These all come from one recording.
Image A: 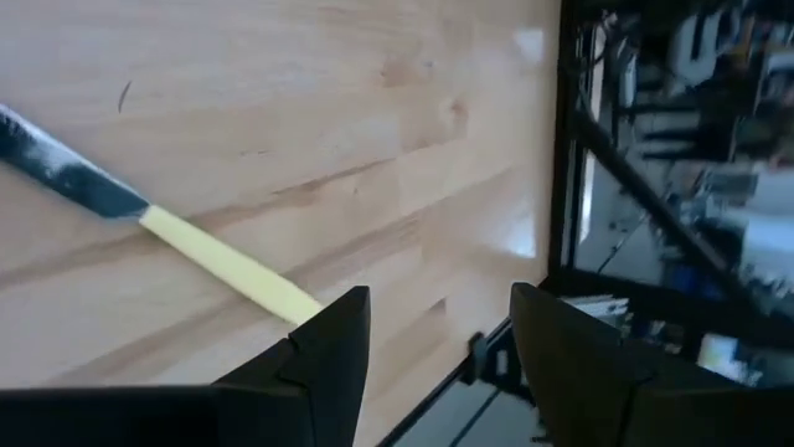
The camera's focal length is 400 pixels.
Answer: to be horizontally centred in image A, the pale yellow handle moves right.
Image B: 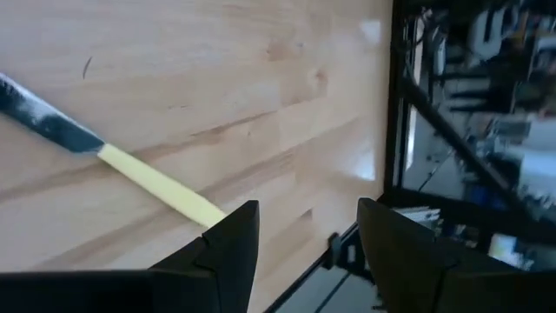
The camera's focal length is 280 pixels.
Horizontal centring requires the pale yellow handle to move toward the right.
